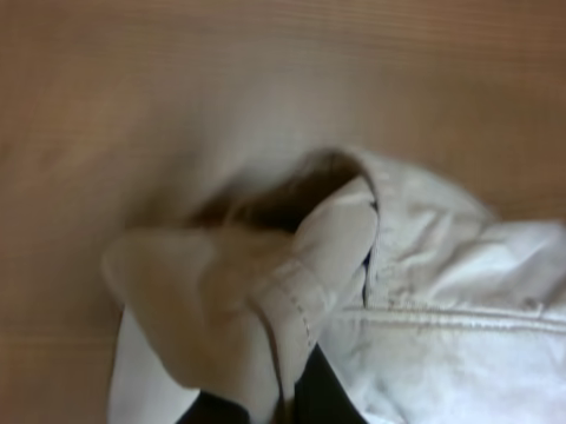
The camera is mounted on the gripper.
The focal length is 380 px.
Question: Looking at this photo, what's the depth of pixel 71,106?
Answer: 9.6 in.

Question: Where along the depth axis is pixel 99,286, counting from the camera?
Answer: 10.0 in.

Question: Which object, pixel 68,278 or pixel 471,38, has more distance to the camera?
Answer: Pixel 471,38.

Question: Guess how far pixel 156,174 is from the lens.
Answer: 10.1 in.

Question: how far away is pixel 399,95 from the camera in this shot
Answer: 11.3 in.

